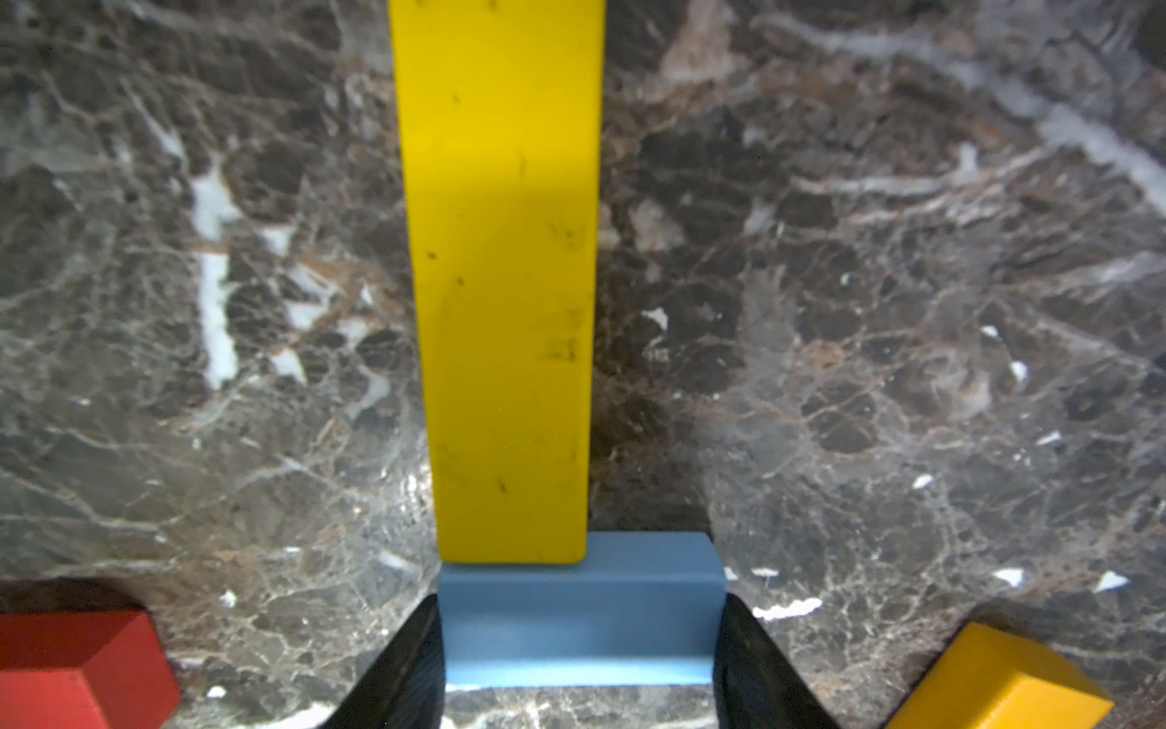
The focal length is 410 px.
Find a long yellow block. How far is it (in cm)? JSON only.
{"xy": [998, 681], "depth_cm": 9.9}
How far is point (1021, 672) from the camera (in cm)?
9.7
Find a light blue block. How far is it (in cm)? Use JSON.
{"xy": [617, 618], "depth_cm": 8.4}
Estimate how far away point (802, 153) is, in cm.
7.2
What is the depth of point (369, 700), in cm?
6.4
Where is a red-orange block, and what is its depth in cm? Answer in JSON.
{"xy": [95, 644], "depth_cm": 9.2}
